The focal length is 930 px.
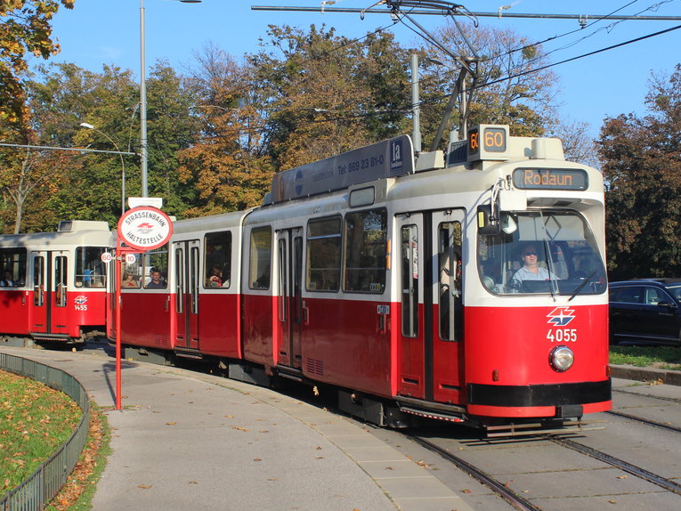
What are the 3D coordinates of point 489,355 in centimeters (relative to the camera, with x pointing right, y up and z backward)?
(161, -109, -1000)

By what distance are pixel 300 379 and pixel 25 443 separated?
477 centimetres

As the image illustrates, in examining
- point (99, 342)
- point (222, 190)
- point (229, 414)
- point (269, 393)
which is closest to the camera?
point (229, 414)

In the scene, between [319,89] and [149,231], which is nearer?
[149,231]

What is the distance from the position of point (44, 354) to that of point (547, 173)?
57.8 feet

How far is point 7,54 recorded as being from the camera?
1910 cm

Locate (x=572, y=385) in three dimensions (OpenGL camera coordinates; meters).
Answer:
(2.57, -1.43, -10.18)

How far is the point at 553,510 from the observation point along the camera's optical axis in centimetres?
798

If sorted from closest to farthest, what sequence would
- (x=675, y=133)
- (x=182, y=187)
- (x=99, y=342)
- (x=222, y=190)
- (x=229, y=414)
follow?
1. (x=229, y=414)
2. (x=99, y=342)
3. (x=675, y=133)
4. (x=222, y=190)
5. (x=182, y=187)

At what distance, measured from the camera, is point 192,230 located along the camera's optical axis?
1883cm

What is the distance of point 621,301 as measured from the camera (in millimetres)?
22510

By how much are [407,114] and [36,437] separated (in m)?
36.1

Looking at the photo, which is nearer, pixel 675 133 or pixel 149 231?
pixel 149 231

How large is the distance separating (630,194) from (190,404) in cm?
2895

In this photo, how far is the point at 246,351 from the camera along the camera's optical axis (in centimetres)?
1671

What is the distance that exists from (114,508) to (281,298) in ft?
24.1

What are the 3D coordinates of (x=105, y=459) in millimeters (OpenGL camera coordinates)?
(-2527, -2198, -9988)

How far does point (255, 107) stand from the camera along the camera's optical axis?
171ft

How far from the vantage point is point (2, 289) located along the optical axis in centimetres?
2881

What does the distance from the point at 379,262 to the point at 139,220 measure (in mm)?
4125

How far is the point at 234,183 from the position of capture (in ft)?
161

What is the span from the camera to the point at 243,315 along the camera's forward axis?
16689mm

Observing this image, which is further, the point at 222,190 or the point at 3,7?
the point at 222,190
